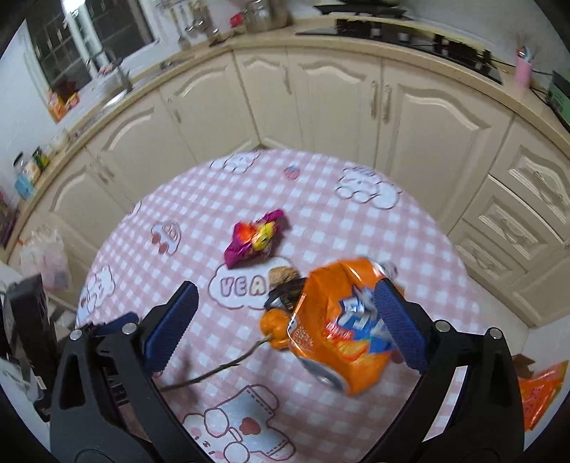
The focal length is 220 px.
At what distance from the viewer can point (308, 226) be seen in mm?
240

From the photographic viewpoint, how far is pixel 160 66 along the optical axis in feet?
3.212

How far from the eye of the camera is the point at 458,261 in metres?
0.183

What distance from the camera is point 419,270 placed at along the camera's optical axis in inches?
7.30

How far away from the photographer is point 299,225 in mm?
243

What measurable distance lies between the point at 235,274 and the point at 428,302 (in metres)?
0.198

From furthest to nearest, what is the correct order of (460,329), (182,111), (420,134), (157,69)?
(157,69), (182,111), (420,134), (460,329)

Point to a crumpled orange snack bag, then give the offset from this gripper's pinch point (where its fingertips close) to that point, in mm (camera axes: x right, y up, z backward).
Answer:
[342,324], offset (36, -33, -2)

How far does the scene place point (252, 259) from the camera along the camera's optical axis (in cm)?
23.0

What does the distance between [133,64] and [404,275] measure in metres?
1.700

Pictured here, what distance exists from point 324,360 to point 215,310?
0.434ft

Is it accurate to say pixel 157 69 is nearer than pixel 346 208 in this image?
No

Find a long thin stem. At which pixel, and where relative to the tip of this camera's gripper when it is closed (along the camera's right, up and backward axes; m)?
(214, 371), offset (-0.070, -0.109, -0.037)

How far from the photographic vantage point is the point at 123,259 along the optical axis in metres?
0.263

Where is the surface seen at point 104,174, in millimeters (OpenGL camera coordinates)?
(-859, 211, -756)

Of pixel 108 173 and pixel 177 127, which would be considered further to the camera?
pixel 177 127

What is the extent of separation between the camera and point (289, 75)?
77.7cm

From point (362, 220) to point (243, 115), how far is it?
119.0 cm

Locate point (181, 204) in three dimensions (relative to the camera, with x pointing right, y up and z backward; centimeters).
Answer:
(-15.6, 2.3, -30.1)
